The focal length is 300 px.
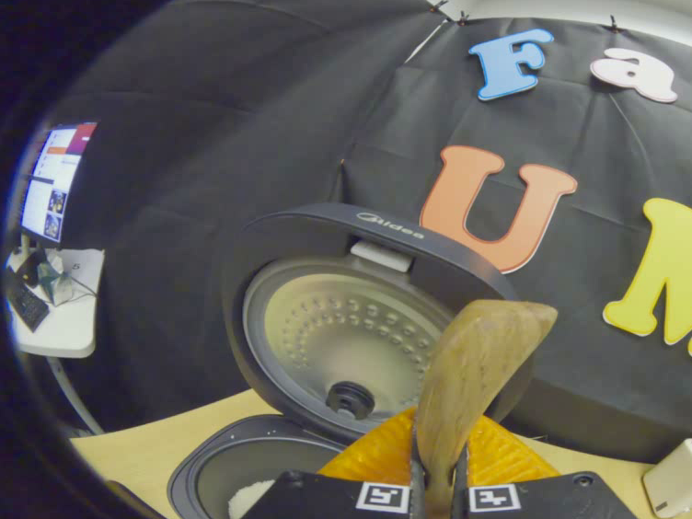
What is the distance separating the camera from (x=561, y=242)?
503 mm

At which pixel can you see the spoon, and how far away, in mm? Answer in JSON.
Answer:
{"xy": [477, 371], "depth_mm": 73}

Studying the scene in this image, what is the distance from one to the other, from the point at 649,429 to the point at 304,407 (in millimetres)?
667

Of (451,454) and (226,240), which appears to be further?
(226,240)

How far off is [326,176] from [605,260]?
0.78 m

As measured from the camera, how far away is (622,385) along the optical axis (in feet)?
1.13

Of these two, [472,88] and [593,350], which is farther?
[472,88]

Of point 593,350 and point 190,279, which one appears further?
point 190,279

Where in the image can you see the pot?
(237, 485)

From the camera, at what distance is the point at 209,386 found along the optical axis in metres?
0.90

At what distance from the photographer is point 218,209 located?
80.4 cm

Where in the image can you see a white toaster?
(684,480)

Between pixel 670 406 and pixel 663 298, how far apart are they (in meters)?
0.26

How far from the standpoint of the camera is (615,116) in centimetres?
43.0

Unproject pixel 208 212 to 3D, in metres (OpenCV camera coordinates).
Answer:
(-0.400, -0.160, 0.795)

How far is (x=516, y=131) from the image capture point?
0.62 metres

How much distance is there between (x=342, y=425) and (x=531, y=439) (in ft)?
1.82

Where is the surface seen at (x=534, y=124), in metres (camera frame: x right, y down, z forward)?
(0.428, -0.408, 0.587)

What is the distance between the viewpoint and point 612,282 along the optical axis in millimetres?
412

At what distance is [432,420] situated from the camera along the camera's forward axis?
79 mm

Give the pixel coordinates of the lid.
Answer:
[339,342]
